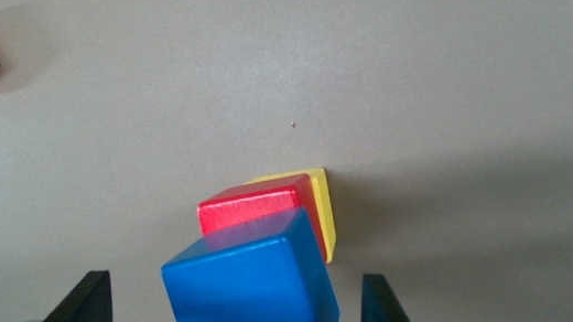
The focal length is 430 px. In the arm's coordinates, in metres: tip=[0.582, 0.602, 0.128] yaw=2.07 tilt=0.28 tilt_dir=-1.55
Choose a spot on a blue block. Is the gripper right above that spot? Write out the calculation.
Blue block: at (250, 314)
Where the gripper would land: (241, 284)
Offset right in the image ≈ 0.009 m
Offset up in the image ≈ -0.004 m
Image right, in the arm's axes = (cos(yaw), sin(yaw)) = (cos(2.07), sin(2.07)) = (-0.479, 0.878)
Image up, in the arm's axes = (-sin(yaw), cos(yaw)) = (-0.878, -0.479)
Move = offset right × image right + offset up × image up = 0.009 × (-0.479, 0.878) + (-0.004) × (-0.878, -0.479) = (-0.001, 0.010) m
Target = tip + move = (0.582, 0.602) + (-0.001, 0.010) = (0.581, 0.612) m
Distance to move = √((-0.001)² + 0.010²) = 0.010 m
Lined up (within 0.02 m)? 0.010 < 0.02, so yes
